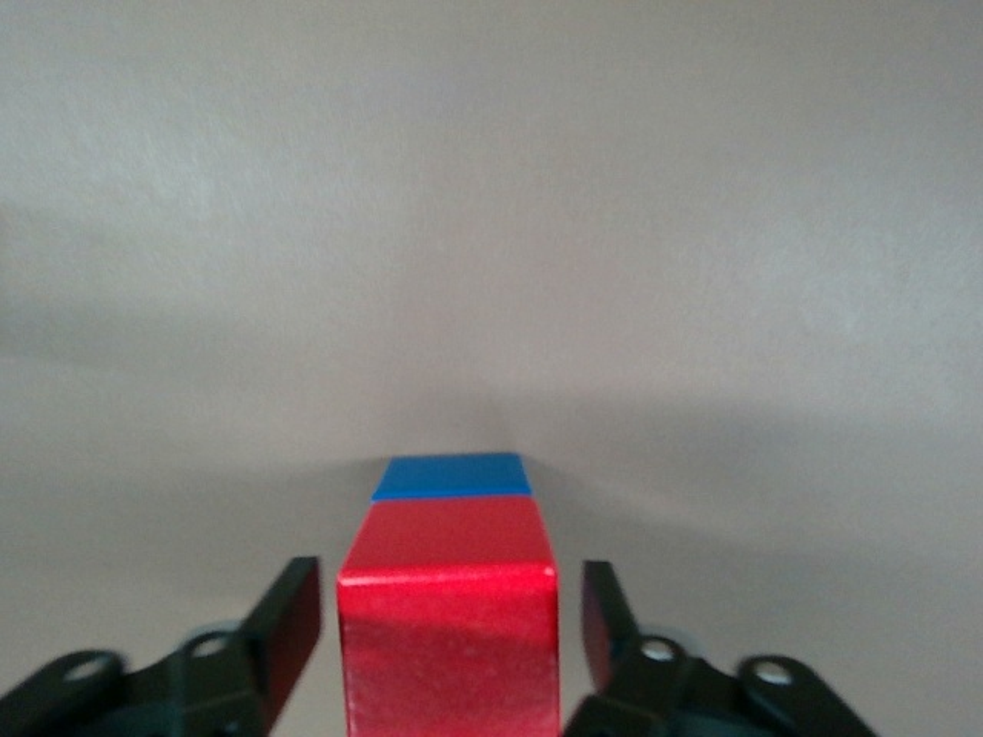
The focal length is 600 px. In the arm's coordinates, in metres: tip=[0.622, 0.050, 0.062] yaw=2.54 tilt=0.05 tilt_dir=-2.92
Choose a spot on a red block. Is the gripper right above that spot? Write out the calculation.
Red block: at (447, 607)
Going straight down, the gripper lands at: (456, 587)
Error right in the image: about 0.000 m
Error up in the image: about 0.011 m, after correcting for the viewing angle (in raw pixels, the point is below the landing spot)
Image right, in the arm's axes = (cos(yaw), sin(yaw)) = (cos(2.54), sin(2.54)) = (-0.824, 0.566)
Image up, in the arm's axes = (-sin(yaw), cos(yaw)) = (-0.566, -0.824)
Move = error right * image right + error up * image up = 0.000 * (-0.824, 0.566) + 0.011 * (-0.566, -0.824) = (-0.006, -0.009) m
Target = tip + move = (0.622, 0.050) + (-0.006, -0.009) = (0.616, 0.041) m
Distance to move = sqrt((-0.006)^2 + (-0.009)^2) = 0.011 m
Lined up (within 0.02 m)? 0.011 < 0.02, so yes
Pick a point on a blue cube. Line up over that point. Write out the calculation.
Blue cube: at (453, 478)
Going straight down, the gripper lands at: (456, 587)
Error right in the image: about -0.001 m
Error up in the image: about 0.022 m
Image right, in the arm's axes = (cos(yaw), sin(yaw)) = (cos(2.54), sin(2.54)) = (-0.824, 0.566)
Image up, in the arm's axes = (-sin(yaw), cos(yaw)) = (-0.566, -0.824)
Move = error right * image right + error up * image up = -0.001 * (-0.824, 0.566) + 0.022 * (-0.566, -0.824) = (-0.012, -0.019) m
Target = tip + move = (0.622, 0.050) + (-0.012, -0.019) = (0.610, 0.031) m
Distance to move = sqrt((-0.012)^2 + (-0.019)^2) = 0.022 m
Lined up already (within 0.02 m)? 0.022 >= 0.02, so no
